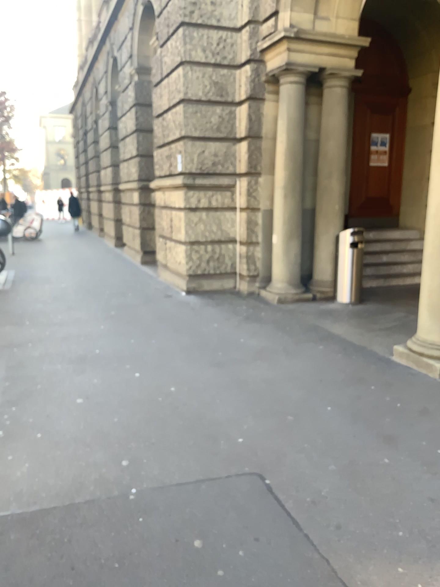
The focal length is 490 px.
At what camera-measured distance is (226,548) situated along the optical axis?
85.3 inches

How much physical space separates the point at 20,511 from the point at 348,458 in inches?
70.7

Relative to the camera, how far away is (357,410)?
3508 millimetres

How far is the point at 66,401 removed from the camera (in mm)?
3611

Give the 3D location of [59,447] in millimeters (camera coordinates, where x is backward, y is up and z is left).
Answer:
(-2975, -965, 962)

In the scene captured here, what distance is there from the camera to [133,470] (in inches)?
109

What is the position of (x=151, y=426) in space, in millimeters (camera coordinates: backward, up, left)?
(-3258, -920, 448)

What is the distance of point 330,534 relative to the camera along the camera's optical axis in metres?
2.28

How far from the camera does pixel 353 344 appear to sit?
491 centimetres

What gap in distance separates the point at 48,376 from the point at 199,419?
147 cm

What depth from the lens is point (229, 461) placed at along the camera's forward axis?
9.40 feet

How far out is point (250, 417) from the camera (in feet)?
11.2

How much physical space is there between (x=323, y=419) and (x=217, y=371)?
1151mm

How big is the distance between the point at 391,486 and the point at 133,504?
4.48 feet

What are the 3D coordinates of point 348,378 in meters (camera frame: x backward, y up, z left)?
(-4.08, -0.76, -1.07)

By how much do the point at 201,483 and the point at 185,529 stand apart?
0.38m

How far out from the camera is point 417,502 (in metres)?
2.51
